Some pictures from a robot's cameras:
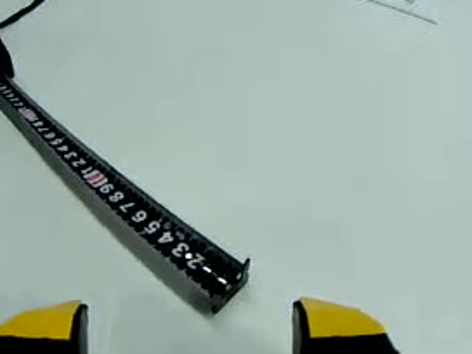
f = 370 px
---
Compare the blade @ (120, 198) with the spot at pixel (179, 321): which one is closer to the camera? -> The spot at pixel (179, 321).
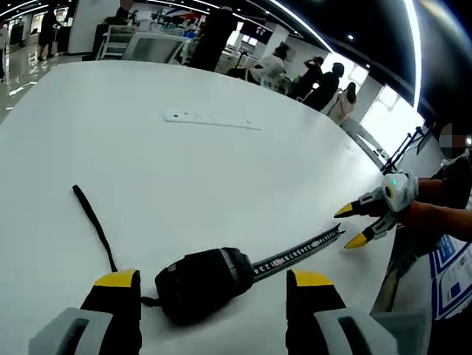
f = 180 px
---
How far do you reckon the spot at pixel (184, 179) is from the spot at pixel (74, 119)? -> 11.0 in.
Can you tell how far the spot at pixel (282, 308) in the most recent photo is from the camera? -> 7.6 in.
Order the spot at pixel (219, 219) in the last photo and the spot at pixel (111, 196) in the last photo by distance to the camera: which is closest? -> The spot at pixel (111, 196) in the last photo.
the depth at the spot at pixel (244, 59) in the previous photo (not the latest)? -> 11.5 in.
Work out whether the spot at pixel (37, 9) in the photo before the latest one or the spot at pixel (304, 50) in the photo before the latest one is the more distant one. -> The spot at pixel (37, 9) in the photo before the latest one.
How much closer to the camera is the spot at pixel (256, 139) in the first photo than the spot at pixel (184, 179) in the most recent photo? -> 1.6 in.
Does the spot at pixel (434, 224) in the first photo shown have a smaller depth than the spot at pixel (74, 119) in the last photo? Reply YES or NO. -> YES.
